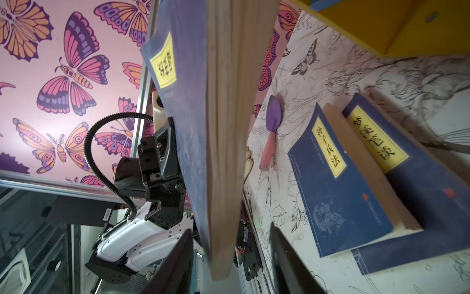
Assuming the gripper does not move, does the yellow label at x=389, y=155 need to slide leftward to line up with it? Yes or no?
Yes
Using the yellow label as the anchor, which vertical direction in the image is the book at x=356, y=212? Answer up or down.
Down
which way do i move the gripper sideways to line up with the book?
Right
